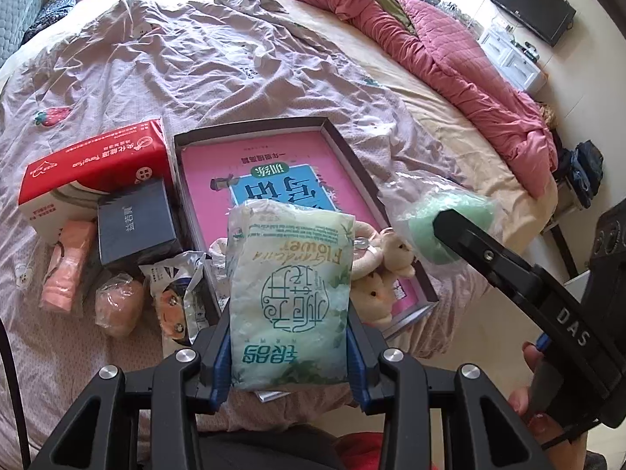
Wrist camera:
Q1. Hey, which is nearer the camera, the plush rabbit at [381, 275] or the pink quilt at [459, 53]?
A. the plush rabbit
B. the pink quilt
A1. A

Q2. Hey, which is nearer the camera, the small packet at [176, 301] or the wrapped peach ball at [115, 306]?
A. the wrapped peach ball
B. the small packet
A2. A

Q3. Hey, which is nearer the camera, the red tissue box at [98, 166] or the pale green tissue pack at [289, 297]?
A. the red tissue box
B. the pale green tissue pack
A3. B

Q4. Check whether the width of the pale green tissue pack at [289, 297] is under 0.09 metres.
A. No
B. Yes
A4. B

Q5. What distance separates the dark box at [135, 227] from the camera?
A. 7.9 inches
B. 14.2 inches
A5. A

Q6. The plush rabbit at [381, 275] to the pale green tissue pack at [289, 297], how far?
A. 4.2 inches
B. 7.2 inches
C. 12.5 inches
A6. B

